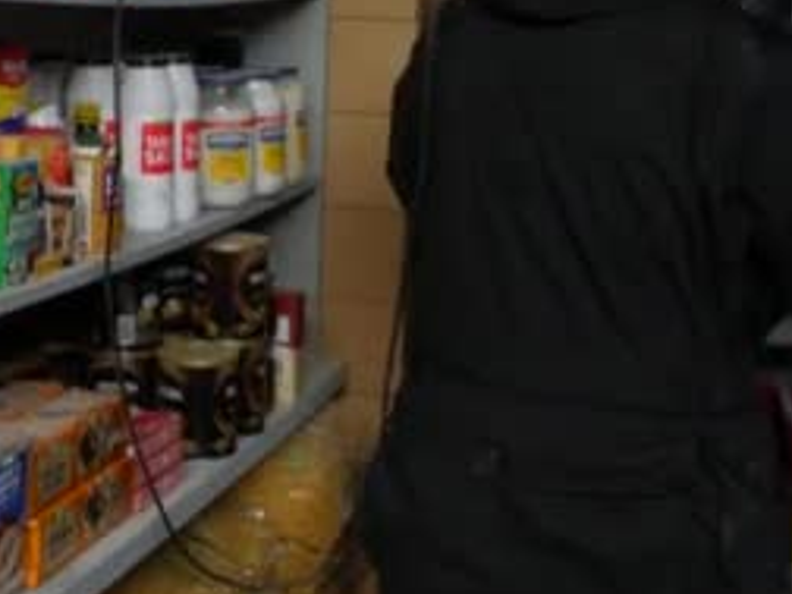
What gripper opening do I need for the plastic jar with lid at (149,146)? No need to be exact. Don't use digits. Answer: six centimetres
